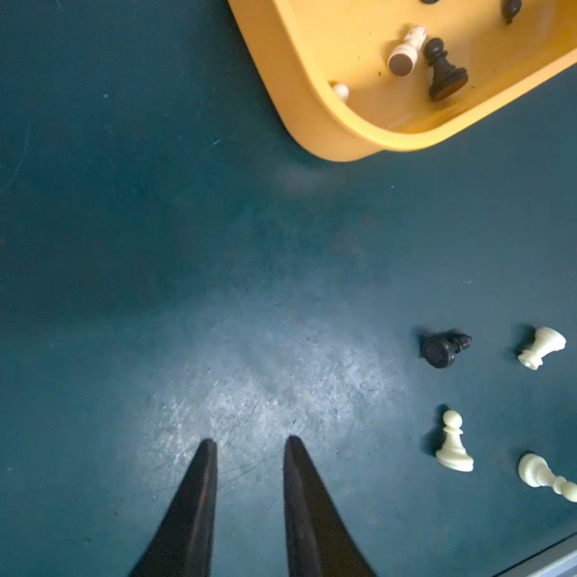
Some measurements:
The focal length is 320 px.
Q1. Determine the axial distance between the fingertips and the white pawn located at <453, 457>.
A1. 91 millimetres

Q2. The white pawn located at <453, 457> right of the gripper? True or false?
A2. true

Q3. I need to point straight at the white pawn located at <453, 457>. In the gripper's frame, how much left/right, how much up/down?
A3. right 148 millimetres; down 124 millimetres

